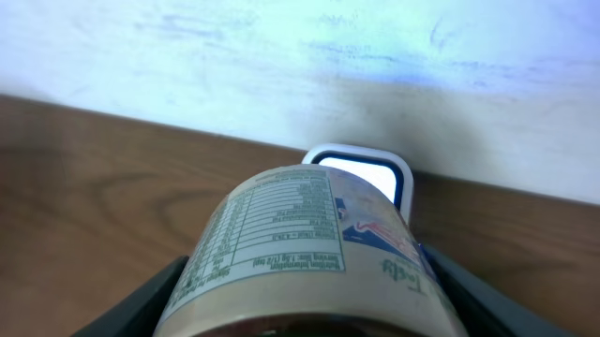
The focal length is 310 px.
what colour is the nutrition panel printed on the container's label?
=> It's pale green with dark text.
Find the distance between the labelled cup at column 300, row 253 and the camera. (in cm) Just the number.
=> 6.3
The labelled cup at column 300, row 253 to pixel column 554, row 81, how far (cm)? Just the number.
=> 20.1
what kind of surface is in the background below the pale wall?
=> brown wood-grain surface
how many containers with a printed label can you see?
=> There's one.
